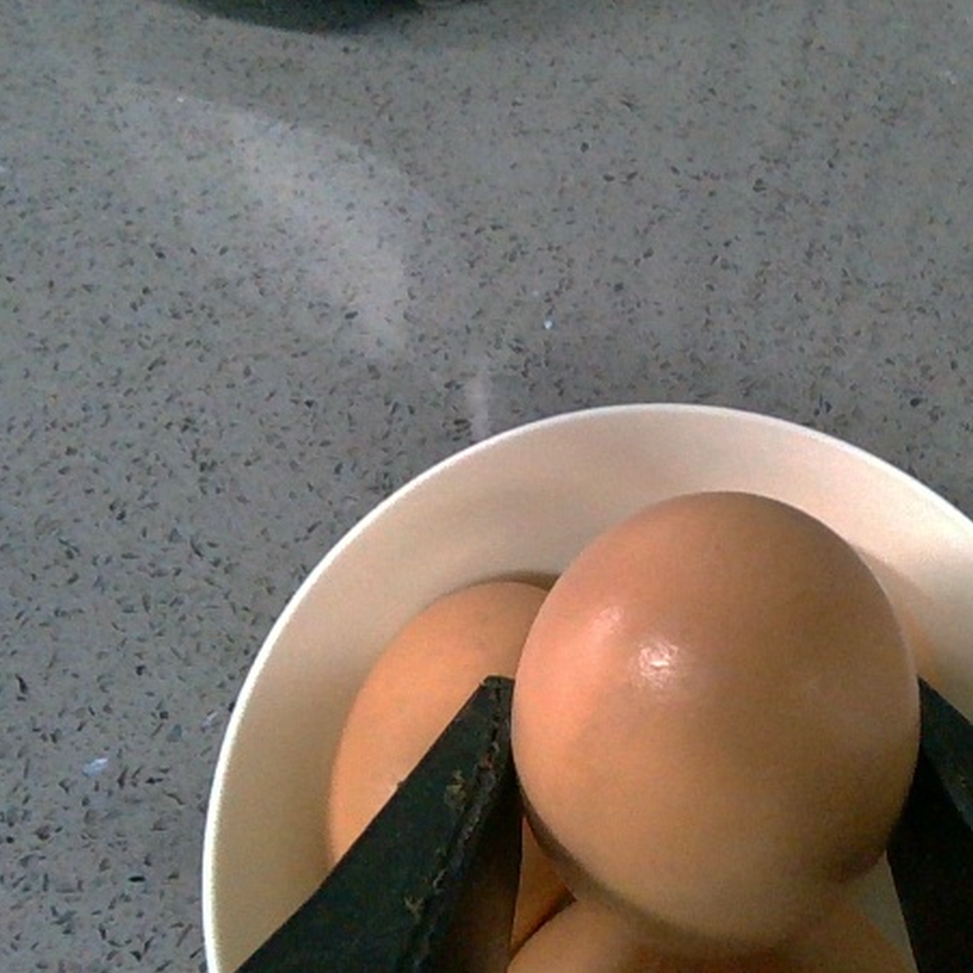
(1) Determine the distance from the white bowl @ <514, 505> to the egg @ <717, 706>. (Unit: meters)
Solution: 0.068 m
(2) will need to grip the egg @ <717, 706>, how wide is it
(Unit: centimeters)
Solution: 3.9 cm
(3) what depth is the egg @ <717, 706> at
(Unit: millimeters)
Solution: 74 mm
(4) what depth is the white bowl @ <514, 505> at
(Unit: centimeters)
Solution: 13.5 cm
